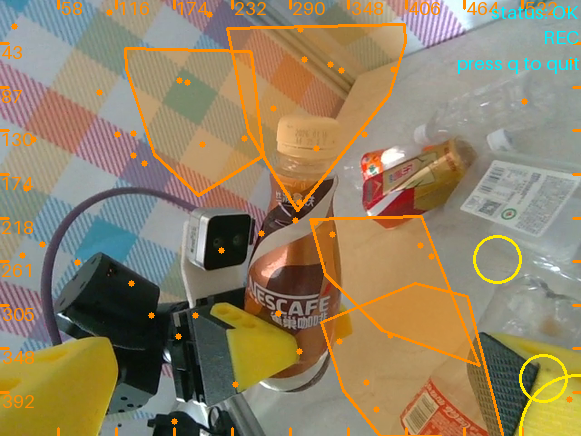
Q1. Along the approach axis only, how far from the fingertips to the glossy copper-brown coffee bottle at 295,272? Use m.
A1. Approx. 0.092 metres

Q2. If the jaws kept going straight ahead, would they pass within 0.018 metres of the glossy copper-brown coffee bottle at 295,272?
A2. No

